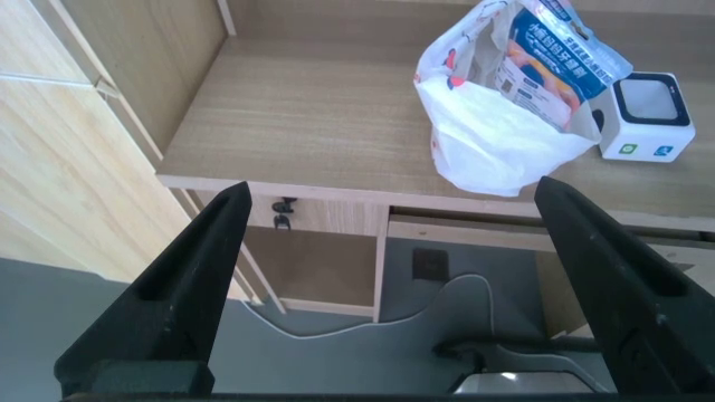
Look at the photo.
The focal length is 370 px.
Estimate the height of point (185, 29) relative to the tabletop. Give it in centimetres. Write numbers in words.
Seven centimetres
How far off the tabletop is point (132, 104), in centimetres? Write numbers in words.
Six centimetres
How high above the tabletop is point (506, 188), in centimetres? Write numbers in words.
Three centimetres
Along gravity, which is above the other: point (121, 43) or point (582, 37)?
Point (582, 37)
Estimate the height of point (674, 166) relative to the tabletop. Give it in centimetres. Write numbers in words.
Zero centimetres
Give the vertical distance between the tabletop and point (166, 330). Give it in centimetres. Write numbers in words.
Thirty-one centimetres
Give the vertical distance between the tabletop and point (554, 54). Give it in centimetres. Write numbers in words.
Thirteen centimetres
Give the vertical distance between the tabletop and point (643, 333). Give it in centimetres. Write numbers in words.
Thirty centimetres
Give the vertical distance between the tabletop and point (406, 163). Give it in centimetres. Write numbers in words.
Zero centimetres
